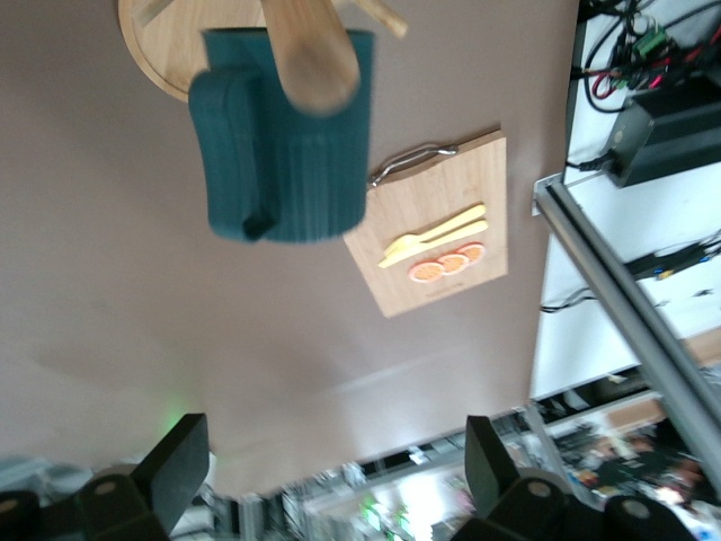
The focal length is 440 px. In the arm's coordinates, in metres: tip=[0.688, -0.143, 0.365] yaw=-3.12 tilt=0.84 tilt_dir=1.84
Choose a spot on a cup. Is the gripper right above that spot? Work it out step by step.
Cup: pixel (286, 148)
Spot straight below the gripper: (290, 244)
Gap right in the picture ≈ 0.007 m
Gap up in the picture ≈ 0.050 m
Picture right, in the arm's axes = (cos(yaw), sin(yaw)) = (cos(-3.12), sin(-3.12)) = (-1.000, -0.022)
Picture up, in the arm's axes = (-sin(yaw), cos(yaw)) = (0.022, -1.000)
Move = gap right * picture right + gap up * picture up = 0.007 * (-1.000, -0.022) + 0.050 * (0.022, -1.000) = (-0.006, -0.050) m
Goal = tip + move = (0.688, -0.143) + (-0.006, -0.050) = (0.682, -0.193) m
Distance to move = sqrt((-0.006)^2 + (-0.050)^2) = 0.050 m
Lined up (within 0.02 m)? 0.050 >= 0.02, so no
